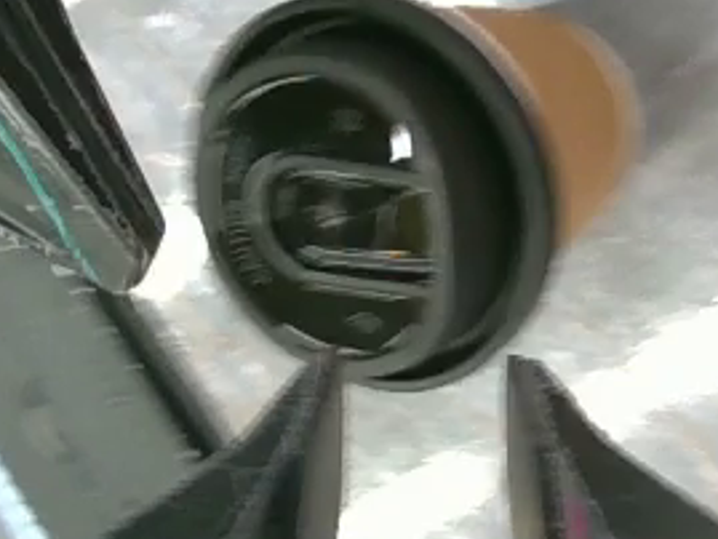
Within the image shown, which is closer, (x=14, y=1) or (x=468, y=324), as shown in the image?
(x=14, y=1)

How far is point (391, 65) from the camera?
0.662 ft

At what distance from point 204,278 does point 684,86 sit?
19.6 centimetres

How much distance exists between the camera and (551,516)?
0.091 meters

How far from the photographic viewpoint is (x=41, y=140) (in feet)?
0.540

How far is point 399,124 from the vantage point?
20.0 cm

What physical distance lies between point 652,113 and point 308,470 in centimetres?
20.8

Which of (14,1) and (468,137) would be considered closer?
(14,1)

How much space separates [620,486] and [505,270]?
0.117 meters

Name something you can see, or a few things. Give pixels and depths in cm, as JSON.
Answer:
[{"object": "lid", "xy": [359, 190], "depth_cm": 21.5}]

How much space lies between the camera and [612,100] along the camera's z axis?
274mm

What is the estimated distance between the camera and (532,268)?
210 mm

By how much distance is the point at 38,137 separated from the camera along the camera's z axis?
0.539 ft

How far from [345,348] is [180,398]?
0.214 m

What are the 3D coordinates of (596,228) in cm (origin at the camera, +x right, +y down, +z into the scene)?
(7.0, -1.2, 30.3)

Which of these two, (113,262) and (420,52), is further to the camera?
(420,52)

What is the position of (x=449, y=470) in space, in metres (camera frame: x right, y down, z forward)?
(0.032, 0.069, 0.359)

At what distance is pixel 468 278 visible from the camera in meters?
0.204
